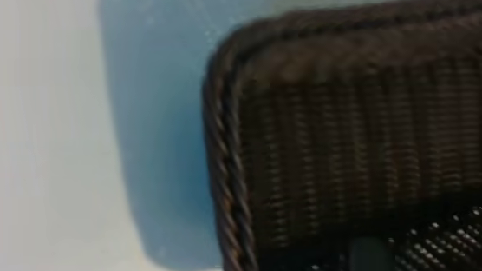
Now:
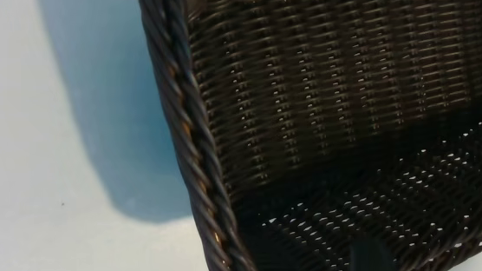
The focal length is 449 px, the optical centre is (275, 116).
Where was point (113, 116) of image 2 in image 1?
[159, 175]
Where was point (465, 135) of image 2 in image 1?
[476, 212]
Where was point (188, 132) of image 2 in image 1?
[230, 212]
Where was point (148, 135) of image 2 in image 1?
[187, 193]
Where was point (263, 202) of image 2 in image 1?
[282, 262]
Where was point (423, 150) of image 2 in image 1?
[435, 224]
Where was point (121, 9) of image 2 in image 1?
[177, 84]
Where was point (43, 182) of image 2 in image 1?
[93, 229]
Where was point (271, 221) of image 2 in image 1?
out of view
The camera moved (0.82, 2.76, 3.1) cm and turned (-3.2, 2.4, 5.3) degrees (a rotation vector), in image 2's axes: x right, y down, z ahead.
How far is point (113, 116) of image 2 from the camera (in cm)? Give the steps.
Match in image 1: (159, 175)
Lens distortion: small
Corrected for the turn = (159, 175) rotated by (3.2, -2.4, -5.3) degrees = (144, 162)
Parallax in y = 162 - 116 = 46 px
Pixels from centre = 162 - 116 = 46 px
Depth = (focal length * move down - pixels from centre * move ahead) / parallax = (449 * 2.76 - 46 * 3.1) / 46 = (1239.24 - 142.6) / 46 = 1096.64 / 46 = 23.8 cm
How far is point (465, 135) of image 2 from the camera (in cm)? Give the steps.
Match in image 1: (476, 212)
Lens distortion: small
Corrected for the turn = (476, 212) rotated by (3.2, -2.4, -5.3) degrees = (459, 167)
Parallax in y = 167 - 135 = 32 px
Pixels from centre = 167 - 116 = 51 px
Depth = (focal length * move down - pixels from centre * move ahead) / parallax = (449 * 2.76 - 51 * 3.1) / 32 = (1239.24 - 158.1) / 32 = 1081.14 / 32 = 33.8 cm
